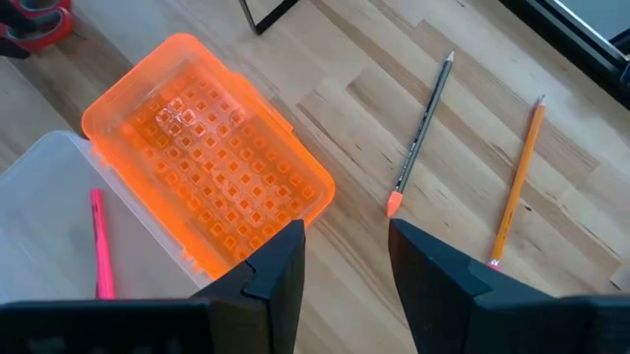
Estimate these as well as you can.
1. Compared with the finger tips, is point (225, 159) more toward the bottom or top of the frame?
Top.
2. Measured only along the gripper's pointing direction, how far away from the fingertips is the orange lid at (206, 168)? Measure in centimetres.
19.4 cm.
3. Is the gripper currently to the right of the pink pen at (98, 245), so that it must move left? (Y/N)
Y.
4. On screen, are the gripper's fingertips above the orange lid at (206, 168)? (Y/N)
N.
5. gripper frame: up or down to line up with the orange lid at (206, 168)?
Down.
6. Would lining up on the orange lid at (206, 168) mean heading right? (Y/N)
N.
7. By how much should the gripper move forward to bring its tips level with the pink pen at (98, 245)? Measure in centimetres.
15.7 cm.
